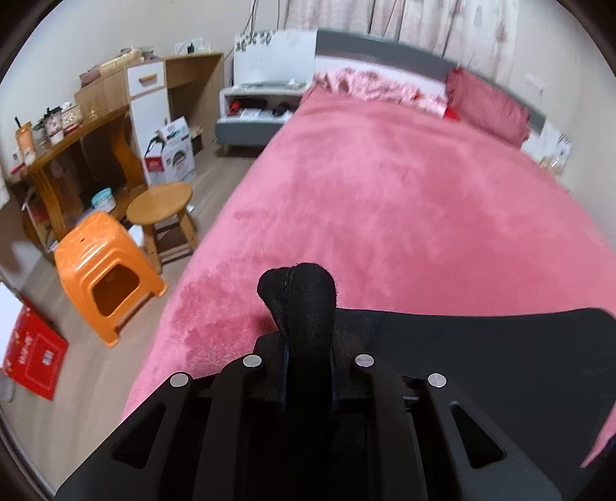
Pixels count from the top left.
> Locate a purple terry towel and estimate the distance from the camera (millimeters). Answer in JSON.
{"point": null, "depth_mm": null}
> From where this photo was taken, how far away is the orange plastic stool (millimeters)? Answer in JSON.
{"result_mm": 451}
